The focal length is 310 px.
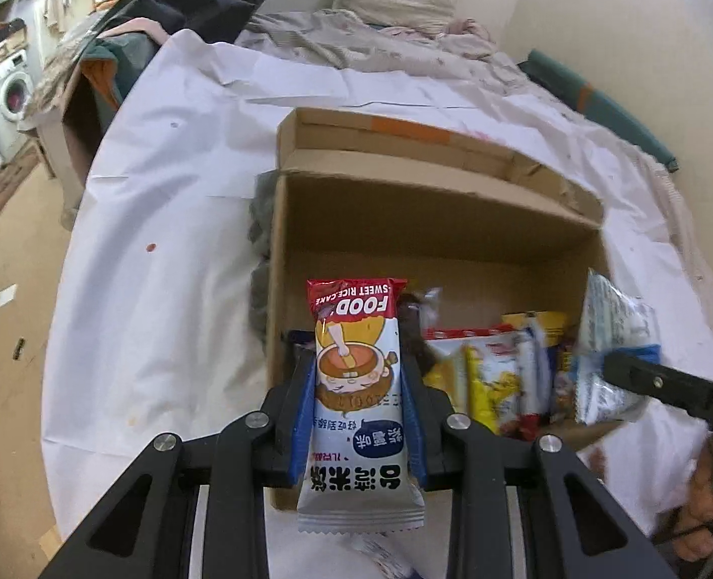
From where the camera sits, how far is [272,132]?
388 mm

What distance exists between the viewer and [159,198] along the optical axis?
0.29 m

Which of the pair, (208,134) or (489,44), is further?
(489,44)

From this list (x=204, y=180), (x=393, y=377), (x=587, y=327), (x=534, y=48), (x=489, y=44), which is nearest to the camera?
(x=393, y=377)

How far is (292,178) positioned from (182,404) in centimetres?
19.2

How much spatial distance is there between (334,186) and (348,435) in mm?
138

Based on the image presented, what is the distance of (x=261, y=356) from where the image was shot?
24.7 centimetres

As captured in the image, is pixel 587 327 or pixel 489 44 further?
pixel 489 44

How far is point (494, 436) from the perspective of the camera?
70 mm

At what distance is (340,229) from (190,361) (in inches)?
6.51

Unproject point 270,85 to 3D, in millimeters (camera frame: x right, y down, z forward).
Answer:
(-152, -361, 450)

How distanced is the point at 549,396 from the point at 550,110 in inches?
34.60

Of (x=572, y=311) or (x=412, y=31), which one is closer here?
(x=572, y=311)

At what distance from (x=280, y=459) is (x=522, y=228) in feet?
0.79

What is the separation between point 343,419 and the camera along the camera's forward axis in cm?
10.0

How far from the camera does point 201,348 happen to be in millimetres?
238

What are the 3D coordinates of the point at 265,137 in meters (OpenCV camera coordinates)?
(-0.127, -0.213, 0.385)

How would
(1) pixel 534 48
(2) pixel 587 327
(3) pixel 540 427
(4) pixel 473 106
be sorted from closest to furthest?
(2) pixel 587 327
(3) pixel 540 427
(4) pixel 473 106
(1) pixel 534 48

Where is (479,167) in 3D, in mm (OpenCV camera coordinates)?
(158, -156, 356)

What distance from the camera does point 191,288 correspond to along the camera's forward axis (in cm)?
26.1

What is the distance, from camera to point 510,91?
768mm

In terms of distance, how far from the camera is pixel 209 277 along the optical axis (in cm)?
27.2

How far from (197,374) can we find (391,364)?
189mm
